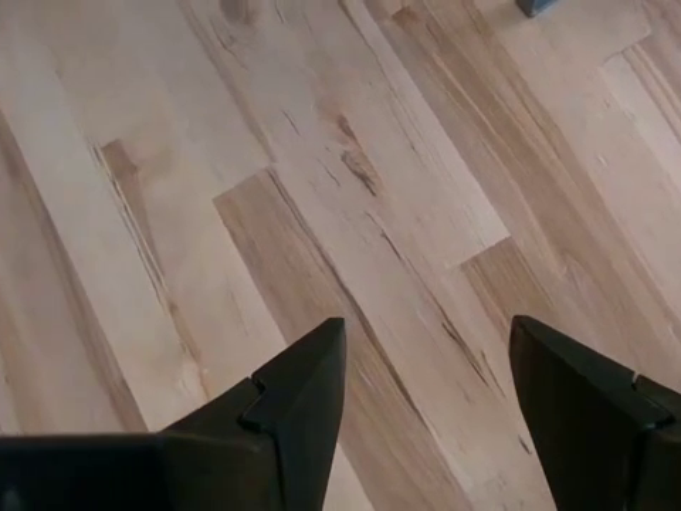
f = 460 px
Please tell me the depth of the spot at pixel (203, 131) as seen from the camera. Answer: 0.278m.
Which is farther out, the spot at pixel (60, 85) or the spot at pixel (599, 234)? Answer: The spot at pixel (60, 85).
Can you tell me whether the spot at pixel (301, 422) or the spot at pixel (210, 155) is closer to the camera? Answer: The spot at pixel (301, 422).
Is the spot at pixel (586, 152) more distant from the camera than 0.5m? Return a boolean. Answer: False
